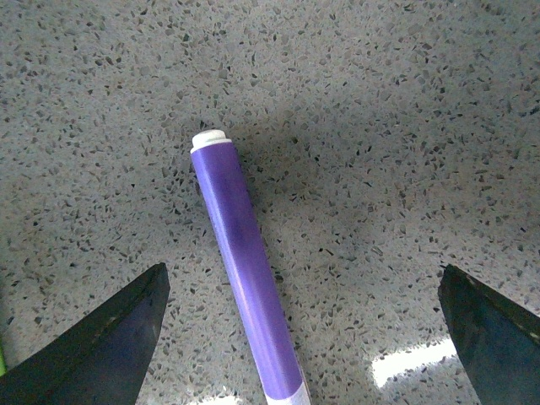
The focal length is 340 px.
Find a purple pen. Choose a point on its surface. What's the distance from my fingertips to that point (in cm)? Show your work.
Where the fingertips would meet: pixel (299, 278), depth ≈ 10.2 cm
Purple pen: pixel (214, 156), depth ≈ 11.3 cm
Forward = object depth - fingertip depth = 11.3 - 10.2 = 1.1 cm
Right of the fingertips ≈ -2.7 cm
Down from the fingertips ≈ -3.8 cm
Total distance = √(forward² + right² + down²) = √(1.1² + (-2.7)² + (-3.8)²) = 4.8 cm
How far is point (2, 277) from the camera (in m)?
0.129
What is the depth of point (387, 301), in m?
0.128
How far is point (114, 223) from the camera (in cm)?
12.8
